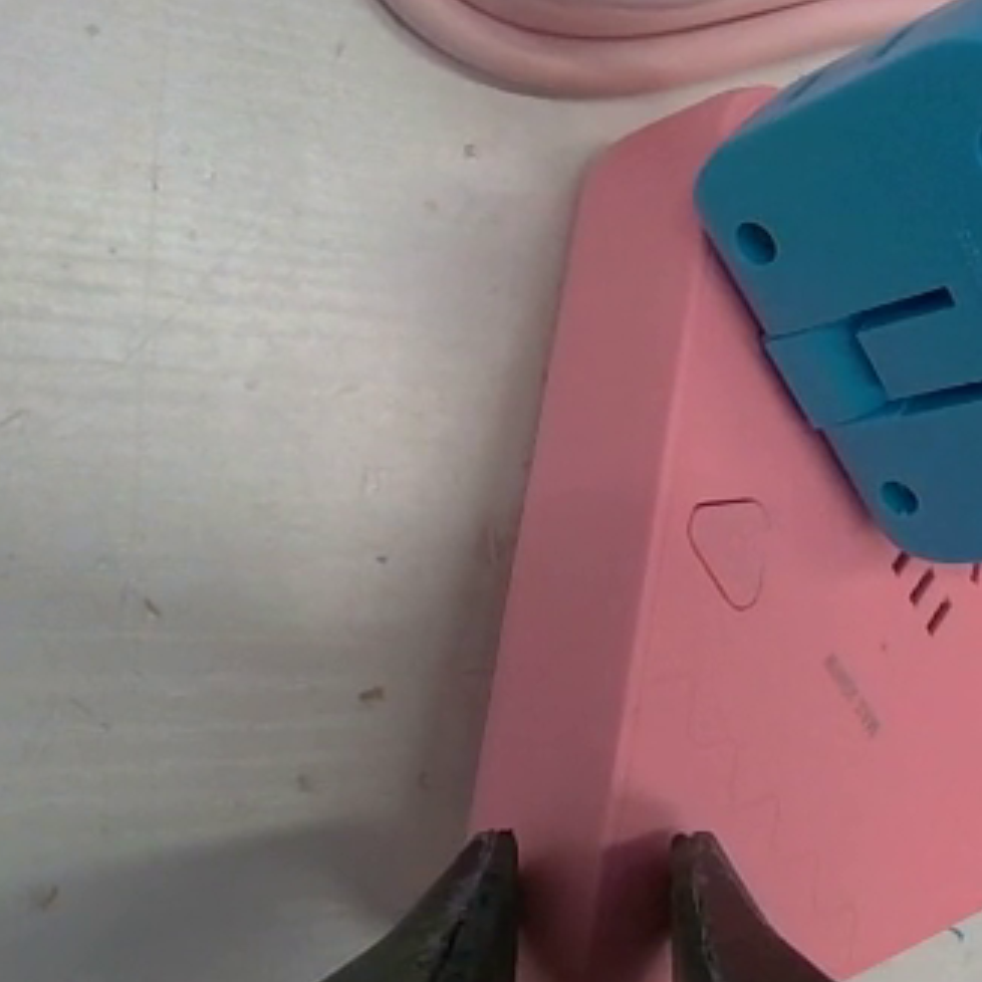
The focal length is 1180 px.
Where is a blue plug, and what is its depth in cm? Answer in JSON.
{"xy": [968, 227], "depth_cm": 12.4}
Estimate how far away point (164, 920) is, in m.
0.16
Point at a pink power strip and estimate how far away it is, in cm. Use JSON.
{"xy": [890, 730], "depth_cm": 17.8}
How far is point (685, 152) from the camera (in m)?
0.15
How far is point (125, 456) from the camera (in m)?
0.15
